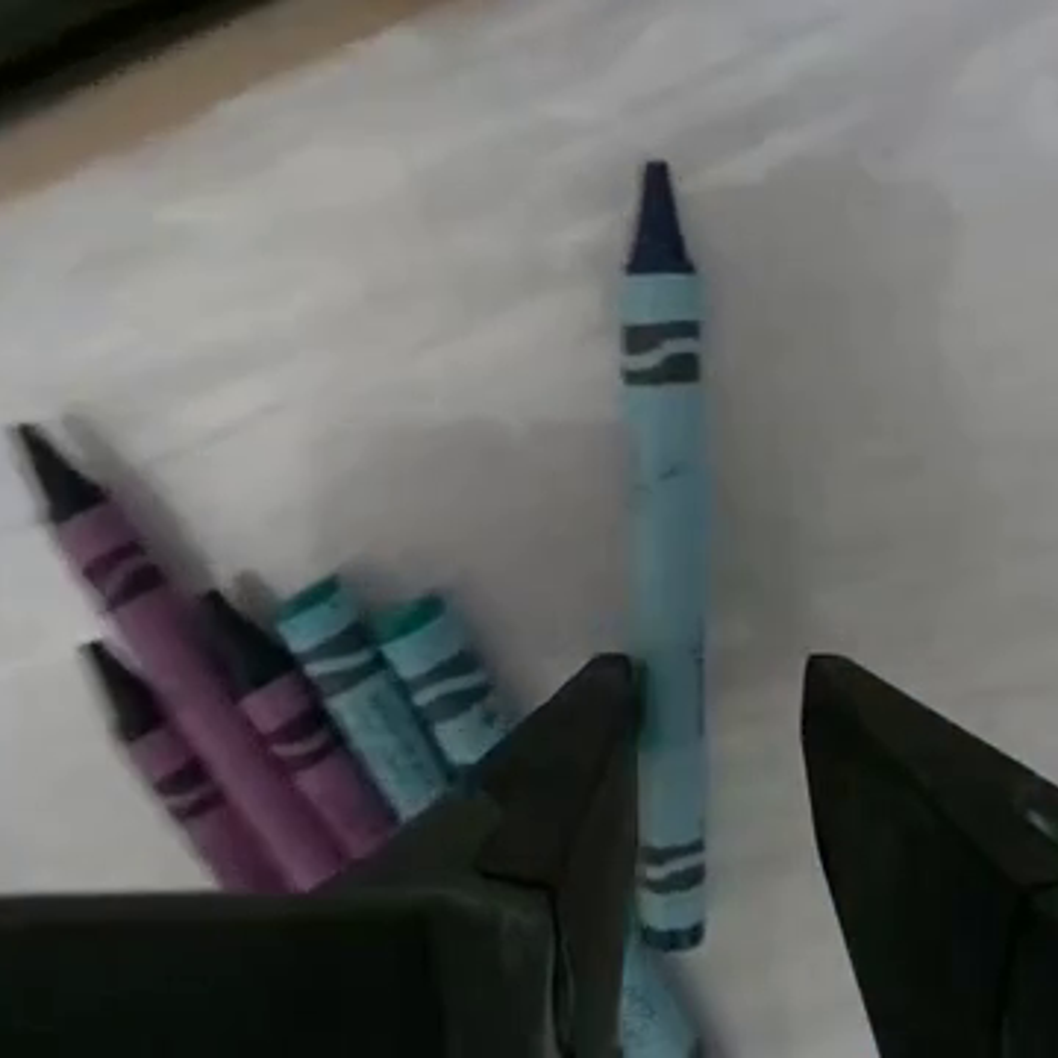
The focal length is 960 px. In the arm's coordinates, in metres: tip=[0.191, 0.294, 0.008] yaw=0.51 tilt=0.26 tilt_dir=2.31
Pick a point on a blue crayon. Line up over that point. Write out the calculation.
Blue crayon: pixel (324, 636)
Spot straight below the gripper: (718, 688)
Offset right in the image ~ -0.048 m
Offset up in the image ~ 0.006 m
Image right, in the arm's axes = (cos(yaw), sin(yaw)) = (cos(0.51), sin(0.51)) = (0.873, 0.488)
Image up, in the arm's axes = (-sin(yaw), cos(yaw)) = (-0.488, 0.873)
Move = offset right * image right + offset up * image up = -0.048 * (0.873, 0.488) + 0.006 * (-0.488, 0.873) = (-0.045, -0.018) m
New position = tip + move = (0.191, 0.294) + (-0.045, -0.018) = (0.146, 0.276) m
Distance to move = sqrt((-0.045)**2 + (-0.018)**2) = 0.048 m
Lined up to begin with (within 0.02 m)? 0.048 >= 0.02, so no
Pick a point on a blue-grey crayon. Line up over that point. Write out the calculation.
Blue-grey crayon: pixel (659, 274)
Spot straight below the gripper: (718, 688)
Offset right in the image ~ -0.008 m
Offset up in the image ~ 0.048 m
Image right, in the arm's axes = (cos(yaw), sin(yaw)) = (cos(0.51), sin(0.51)) = (0.873, 0.488)
Image up, in the arm's axes = (-sin(yaw), cos(yaw)) = (-0.488, 0.873)
Move = offset right * image right + offset up * image up = -0.008 * (0.873, 0.488) + 0.048 * (-0.488, 0.873) = (-0.030, 0.038) m
New position = tip + move = (0.191, 0.294) + (-0.030, 0.038) = (0.161, 0.332) m
Distance to move = sqrt((-0.030)**2 + 0.038**2) = 0.048 m
Lined up to begin with (within 0.02 m)? 0.048 >= 0.02, so no
